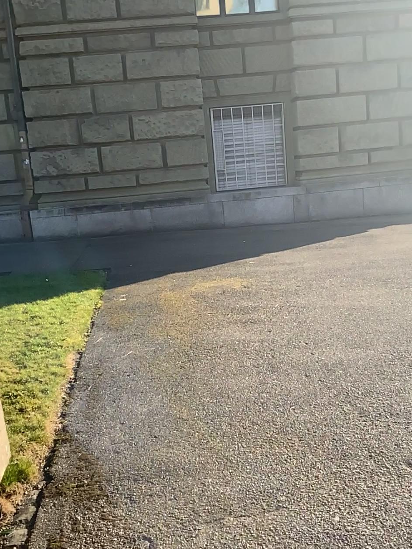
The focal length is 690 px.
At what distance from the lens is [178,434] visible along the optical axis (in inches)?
138

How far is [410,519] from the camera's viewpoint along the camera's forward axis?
2582mm

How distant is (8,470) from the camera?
320cm

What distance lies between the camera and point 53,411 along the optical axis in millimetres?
3847

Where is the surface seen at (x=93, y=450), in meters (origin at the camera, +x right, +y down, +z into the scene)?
(-0.56, 0.87, 3.40)

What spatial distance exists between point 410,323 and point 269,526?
2.68m

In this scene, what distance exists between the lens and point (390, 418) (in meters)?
3.47

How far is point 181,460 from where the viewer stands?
3225mm

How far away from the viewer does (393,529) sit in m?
2.53

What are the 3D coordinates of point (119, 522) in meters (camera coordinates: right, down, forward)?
(-0.35, 0.99, 2.74)

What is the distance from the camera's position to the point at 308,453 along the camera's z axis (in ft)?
10.4

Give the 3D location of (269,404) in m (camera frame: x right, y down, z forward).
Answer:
(0.35, 0.71, 3.77)

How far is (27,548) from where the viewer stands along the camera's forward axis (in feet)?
8.60
